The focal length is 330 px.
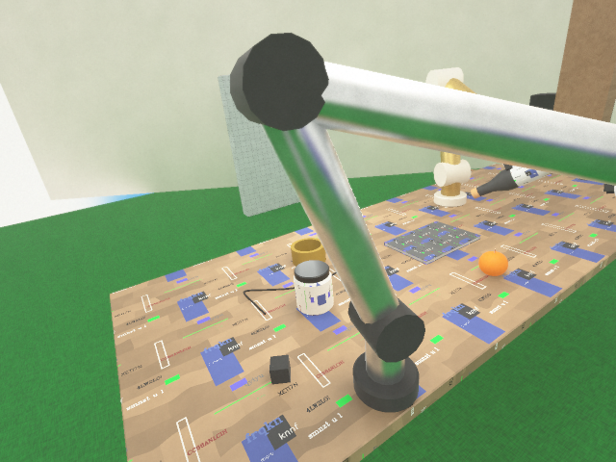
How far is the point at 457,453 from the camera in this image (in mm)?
1049

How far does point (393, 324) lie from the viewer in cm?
42.3

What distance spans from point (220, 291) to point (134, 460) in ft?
1.357

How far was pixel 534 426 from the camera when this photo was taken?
43.40 inches

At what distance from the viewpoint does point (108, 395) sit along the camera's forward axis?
4.625 ft

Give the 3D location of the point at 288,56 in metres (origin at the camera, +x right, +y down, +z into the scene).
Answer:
(-0.016, -0.145, 0.272)

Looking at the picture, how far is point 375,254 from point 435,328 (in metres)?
0.325

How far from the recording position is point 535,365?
4.355 feet

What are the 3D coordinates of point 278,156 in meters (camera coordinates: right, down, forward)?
(-0.030, -0.077, 0.336)

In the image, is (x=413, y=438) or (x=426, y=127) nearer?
(x=426, y=127)

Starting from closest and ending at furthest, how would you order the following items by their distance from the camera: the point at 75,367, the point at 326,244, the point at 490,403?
the point at 326,244 → the point at 490,403 → the point at 75,367

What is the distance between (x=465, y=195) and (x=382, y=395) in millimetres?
935

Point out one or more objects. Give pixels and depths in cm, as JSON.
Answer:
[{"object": "book", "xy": [431, 242], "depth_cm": 94.0}, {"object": "block", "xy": [280, 370], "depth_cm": 53.8}, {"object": "jar", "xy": [313, 287], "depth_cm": 67.1}]

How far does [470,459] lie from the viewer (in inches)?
40.54

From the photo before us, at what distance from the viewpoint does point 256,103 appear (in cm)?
27.6

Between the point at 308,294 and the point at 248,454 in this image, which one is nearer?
the point at 248,454

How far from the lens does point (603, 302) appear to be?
5.330ft

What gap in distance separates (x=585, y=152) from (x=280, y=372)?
49.2cm
